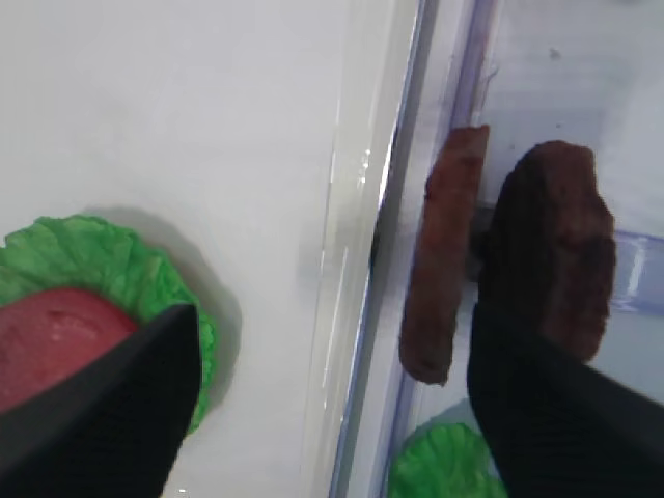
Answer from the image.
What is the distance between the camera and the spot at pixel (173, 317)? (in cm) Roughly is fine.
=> 11
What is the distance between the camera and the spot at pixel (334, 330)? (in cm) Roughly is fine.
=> 24
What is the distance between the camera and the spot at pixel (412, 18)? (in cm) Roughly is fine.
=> 21
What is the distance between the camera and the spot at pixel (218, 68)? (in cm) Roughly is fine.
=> 22
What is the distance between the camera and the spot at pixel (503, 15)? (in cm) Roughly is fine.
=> 21
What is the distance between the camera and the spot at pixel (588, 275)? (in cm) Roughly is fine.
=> 13
